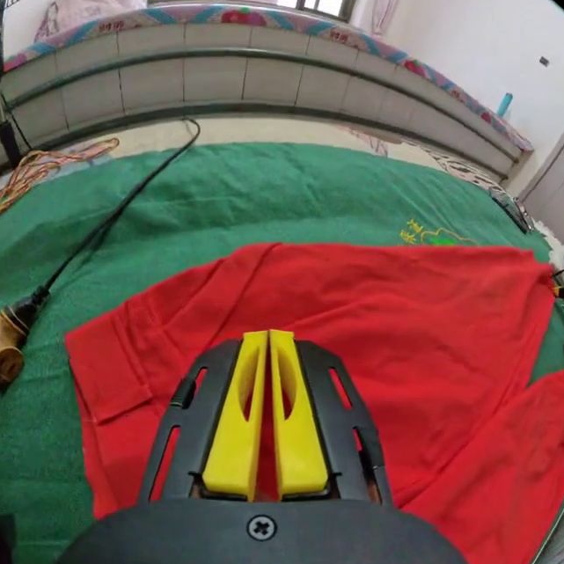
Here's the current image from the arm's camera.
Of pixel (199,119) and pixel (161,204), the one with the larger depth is pixel (199,119).
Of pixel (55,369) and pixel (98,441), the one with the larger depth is pixel (55,369).
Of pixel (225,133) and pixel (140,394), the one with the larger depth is pixel (225,133).
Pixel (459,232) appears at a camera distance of 14.6 in.
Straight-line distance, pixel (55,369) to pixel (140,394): 3.5 in.
